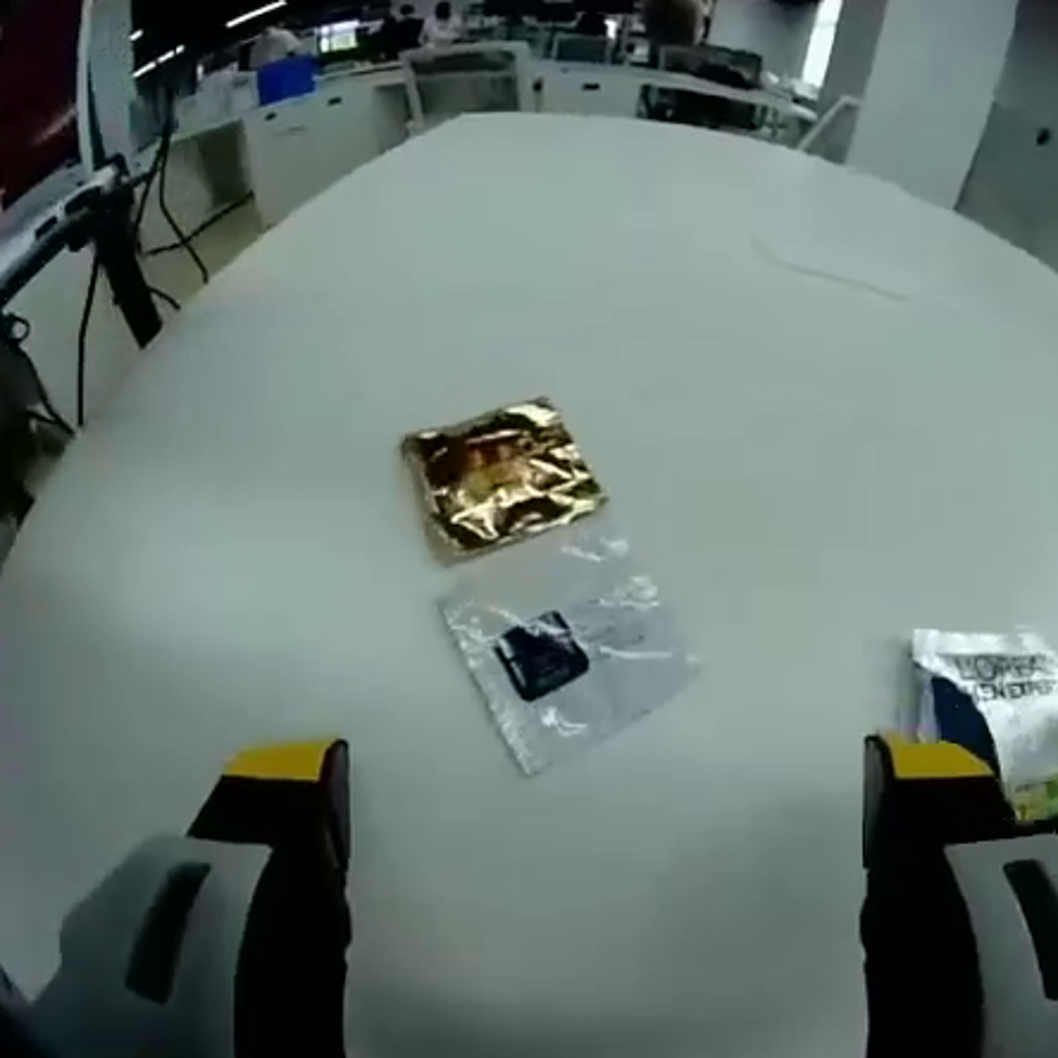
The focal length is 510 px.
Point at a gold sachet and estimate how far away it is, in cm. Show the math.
Location: (503, 473)
Edges: (423, 501), (577, 451)
Span in pixels = √((577 − 423)² + (501 − 451)²) = 162 px
Actual span ≈ 6.2 cm
Depth = focal length × actual span / span in pixels = 510 × 6.2 / 162 = 19.5 cm
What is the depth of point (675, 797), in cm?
12.5
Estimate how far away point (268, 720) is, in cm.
12.2
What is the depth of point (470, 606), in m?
0.15
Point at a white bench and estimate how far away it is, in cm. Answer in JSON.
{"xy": [787, 351], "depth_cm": 25.6}
